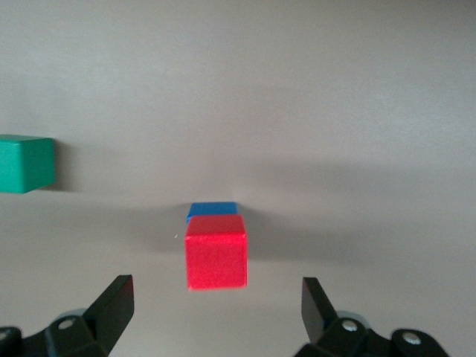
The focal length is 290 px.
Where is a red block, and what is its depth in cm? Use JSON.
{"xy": [216, 252], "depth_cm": 23.4}
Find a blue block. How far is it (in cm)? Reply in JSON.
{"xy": [212, 209], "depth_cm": 29.7}
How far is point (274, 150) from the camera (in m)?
0.311
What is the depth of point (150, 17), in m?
0.281
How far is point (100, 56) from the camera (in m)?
0.285
